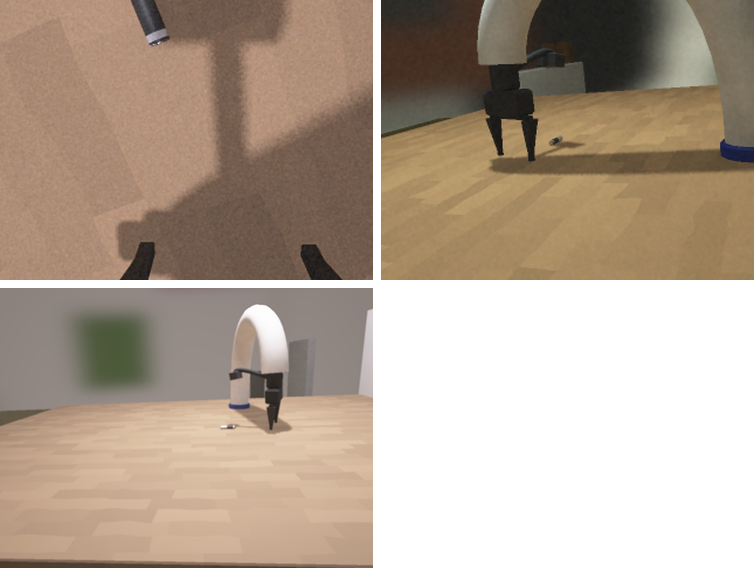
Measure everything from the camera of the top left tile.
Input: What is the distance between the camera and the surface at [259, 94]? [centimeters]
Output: 15 cm
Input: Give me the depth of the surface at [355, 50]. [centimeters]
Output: 14 cm
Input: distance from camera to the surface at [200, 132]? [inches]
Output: 6 in
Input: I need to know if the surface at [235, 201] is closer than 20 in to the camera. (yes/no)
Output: Yes
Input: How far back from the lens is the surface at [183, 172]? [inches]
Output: 6 in
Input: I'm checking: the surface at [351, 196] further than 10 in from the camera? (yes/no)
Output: No
